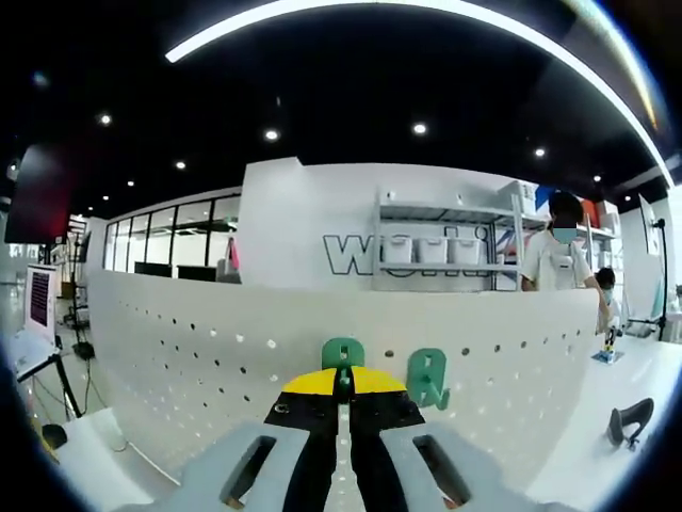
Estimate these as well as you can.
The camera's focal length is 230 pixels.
At what distance from the camera does the spot at pixel (506,219) appear? Use m. Roughly is fine. Answer in JSON.
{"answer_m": 2.0}

At what distance from the camera does the spot at pixel (246,201) appear? Use m. Roughly is fine. Answer in JSON.
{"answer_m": 2.5}

At what distance from the camera does the spot at pixel (277,257) appear? Use m. Roughly is fine. Answer in JSON.
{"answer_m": 2.4}

At what distance from the camera does the spot at pixel (174,269) appear? Use m. Roughly is fine. Answer in JSON.
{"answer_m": 3.1}

At what distance from the camera does the spot at pixel (385,223) appear? Use m. Roughly is fine. Answer in JSON.
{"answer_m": 2.5}

does the camera sit more than 0.4 m from the spot at pixel (192,353)
Answer in JSON.
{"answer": false}

